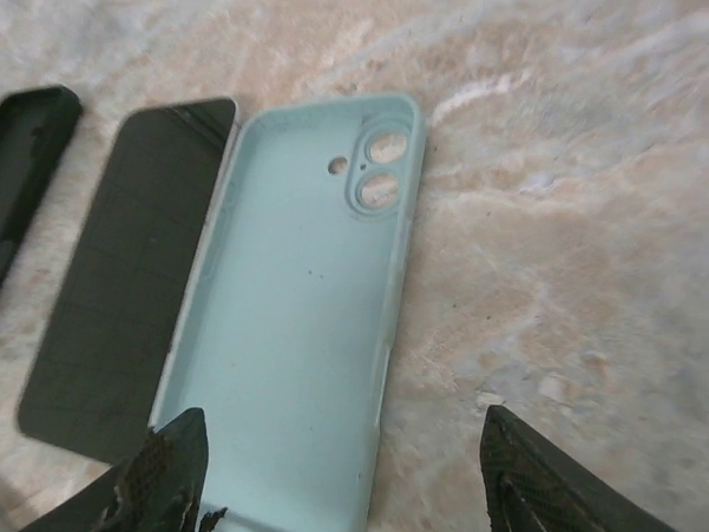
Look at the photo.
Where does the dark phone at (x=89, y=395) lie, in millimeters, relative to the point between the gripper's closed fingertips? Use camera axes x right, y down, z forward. (-92, 13, 71)
